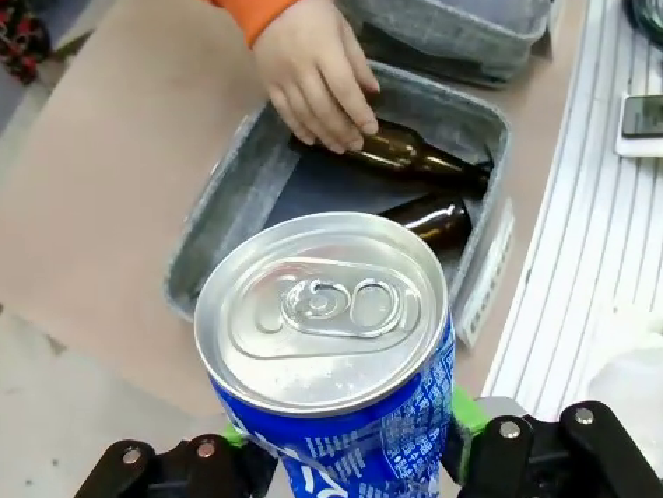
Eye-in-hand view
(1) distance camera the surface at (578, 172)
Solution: about 0.630 m
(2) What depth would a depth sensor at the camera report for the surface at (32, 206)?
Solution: about 0.523 m
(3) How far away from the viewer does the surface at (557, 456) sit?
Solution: about 0.098 m
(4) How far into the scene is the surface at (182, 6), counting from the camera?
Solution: about 0.588 m
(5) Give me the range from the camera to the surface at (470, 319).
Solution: about 0.391 m
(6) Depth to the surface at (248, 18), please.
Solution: about 0.389 m
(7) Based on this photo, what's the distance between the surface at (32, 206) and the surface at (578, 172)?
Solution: about 0.698 m
